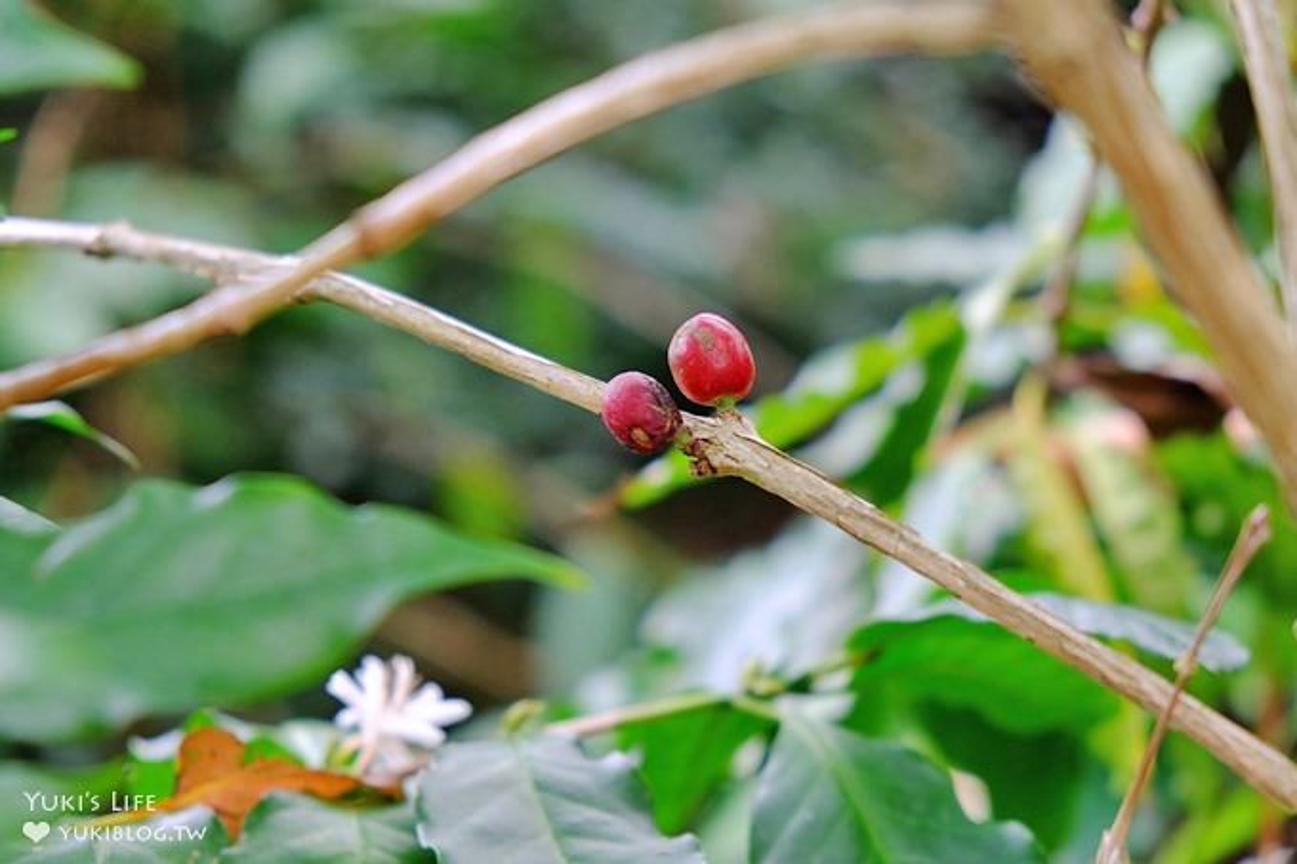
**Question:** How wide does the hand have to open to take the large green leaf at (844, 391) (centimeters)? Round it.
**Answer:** 4

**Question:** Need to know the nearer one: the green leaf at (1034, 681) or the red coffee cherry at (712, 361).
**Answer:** red coffee cherry

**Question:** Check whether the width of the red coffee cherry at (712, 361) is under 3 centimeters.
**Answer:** Yes.

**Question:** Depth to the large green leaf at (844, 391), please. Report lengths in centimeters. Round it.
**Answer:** 65

